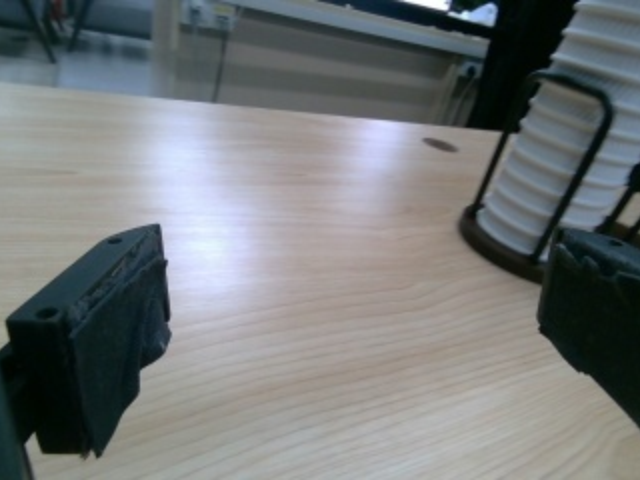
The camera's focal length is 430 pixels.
The 3D distance between pixel 71,275 and pixel 217,229 comes to 199 mm.
From the lens, pixel 67,81 is about 2410 mm away.
The camera sees pixel 427,341 at a depth of 226 mm.
Along the camera's viewing axis, pixel 217,229 is 269 mm out.
The depth of pixel 41,173 minus the depth of pixel 71,275 comes out to 204 mm.
From the viewpoint of this photo, pixel 489,113 is 1575 mm away.
From where the picture was taken, pixel 99,133 is about 351 mm away.
